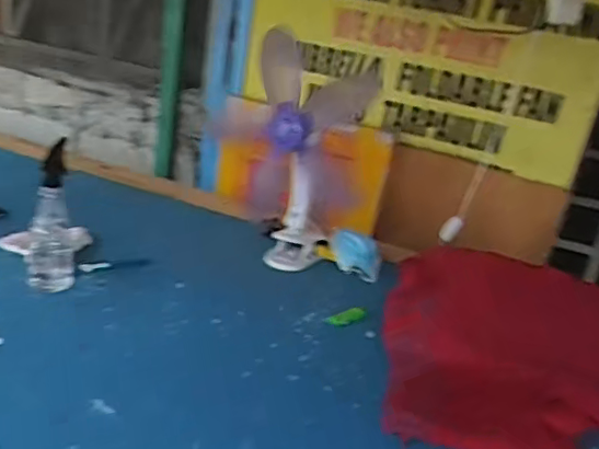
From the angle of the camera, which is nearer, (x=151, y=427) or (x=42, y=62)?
(x=151, y=427)

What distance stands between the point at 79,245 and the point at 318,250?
0.460m

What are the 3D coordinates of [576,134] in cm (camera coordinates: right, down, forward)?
(57.5, -18.8, 139.3)

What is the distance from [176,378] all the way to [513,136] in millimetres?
946

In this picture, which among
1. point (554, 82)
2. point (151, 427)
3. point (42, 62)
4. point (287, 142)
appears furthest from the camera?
point (42, 62)

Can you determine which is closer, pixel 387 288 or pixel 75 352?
pixel 75 352

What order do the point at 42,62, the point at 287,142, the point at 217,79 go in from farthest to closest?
1. the point at 42,62
2. the point at 217,79
3. the point at 287,142

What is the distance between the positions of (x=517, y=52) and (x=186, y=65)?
78.1cm

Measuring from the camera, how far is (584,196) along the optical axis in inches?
99.82

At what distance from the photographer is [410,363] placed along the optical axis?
3.635 feet

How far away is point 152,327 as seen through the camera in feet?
3.285

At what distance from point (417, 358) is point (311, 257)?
1.010ft

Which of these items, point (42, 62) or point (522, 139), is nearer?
point (522, 139)

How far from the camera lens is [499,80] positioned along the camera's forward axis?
4.595 ft

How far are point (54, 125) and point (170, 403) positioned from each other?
122.5 centimetres

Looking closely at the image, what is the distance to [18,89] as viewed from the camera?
1835 mm

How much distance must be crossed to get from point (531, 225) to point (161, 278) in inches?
31.27

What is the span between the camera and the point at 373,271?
1271 millimetres

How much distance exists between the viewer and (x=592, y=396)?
3.370 feet

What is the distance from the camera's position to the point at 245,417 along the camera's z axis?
0.865 metres

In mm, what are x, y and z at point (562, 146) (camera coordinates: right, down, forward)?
(554, -165, 1414)

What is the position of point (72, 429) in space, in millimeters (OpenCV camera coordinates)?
(-277, 252, 785)

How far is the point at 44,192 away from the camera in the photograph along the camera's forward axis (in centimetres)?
101.3
